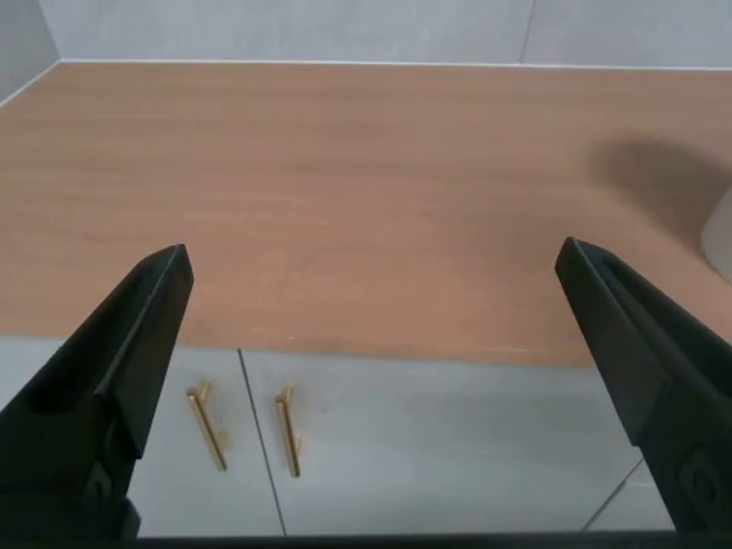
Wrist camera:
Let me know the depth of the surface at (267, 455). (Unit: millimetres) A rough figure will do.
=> 580 millimetres
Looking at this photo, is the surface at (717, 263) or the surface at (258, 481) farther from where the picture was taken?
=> the surface at (258, 481)
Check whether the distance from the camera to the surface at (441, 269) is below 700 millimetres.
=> yes
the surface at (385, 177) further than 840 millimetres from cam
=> no
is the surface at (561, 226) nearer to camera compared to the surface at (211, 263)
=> no
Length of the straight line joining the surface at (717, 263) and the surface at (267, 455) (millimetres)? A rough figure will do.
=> 507 millimetres
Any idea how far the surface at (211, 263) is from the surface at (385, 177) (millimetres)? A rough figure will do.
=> 236 millimetres
